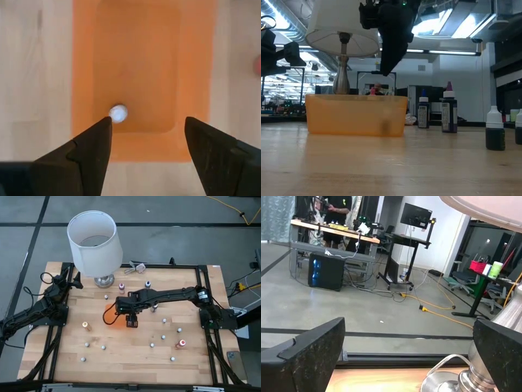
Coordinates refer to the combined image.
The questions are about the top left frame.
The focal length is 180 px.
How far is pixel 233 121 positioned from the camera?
23.5 centimetres

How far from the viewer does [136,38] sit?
22.0cm

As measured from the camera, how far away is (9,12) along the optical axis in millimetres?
210

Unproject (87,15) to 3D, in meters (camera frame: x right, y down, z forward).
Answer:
(-0.053, -0.100, 0.215)

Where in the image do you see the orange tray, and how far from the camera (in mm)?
(196,81), 228 mm

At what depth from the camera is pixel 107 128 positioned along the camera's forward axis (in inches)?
3.45

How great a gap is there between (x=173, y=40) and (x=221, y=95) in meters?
0.098

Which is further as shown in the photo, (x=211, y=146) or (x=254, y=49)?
(x=254, y=49)

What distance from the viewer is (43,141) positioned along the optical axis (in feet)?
0.737

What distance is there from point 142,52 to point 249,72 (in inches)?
5.76

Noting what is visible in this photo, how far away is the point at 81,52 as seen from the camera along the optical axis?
218mm

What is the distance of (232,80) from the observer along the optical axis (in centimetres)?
23.1

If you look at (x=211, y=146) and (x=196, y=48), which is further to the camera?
(x=196, y=48)

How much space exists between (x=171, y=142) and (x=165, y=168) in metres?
0.037

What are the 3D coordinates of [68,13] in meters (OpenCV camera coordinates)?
(-0.075, -0.102, 0.214)

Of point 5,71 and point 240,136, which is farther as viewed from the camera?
point 240,136

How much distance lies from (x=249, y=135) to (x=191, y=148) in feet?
0.638

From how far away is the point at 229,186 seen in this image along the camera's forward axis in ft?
0.211
